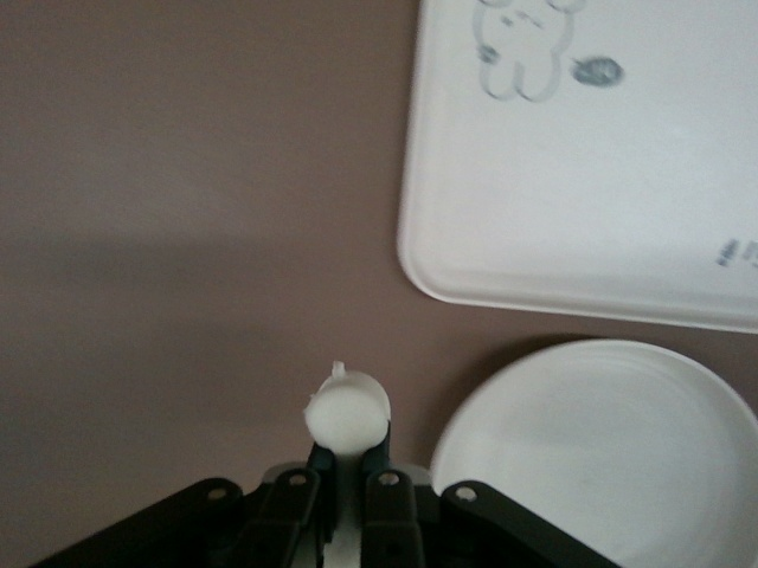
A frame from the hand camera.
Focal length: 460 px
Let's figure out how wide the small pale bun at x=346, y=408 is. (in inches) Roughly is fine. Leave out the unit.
1

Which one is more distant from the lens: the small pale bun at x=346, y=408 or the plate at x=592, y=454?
plate

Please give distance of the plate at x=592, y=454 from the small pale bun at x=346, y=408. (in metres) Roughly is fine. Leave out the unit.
0.22

